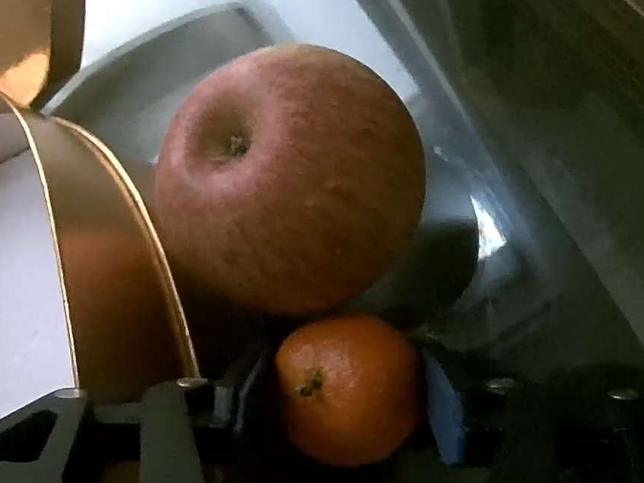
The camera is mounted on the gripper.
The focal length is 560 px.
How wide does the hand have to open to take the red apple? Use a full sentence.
The red apple has a width of 7.1 centimeters.
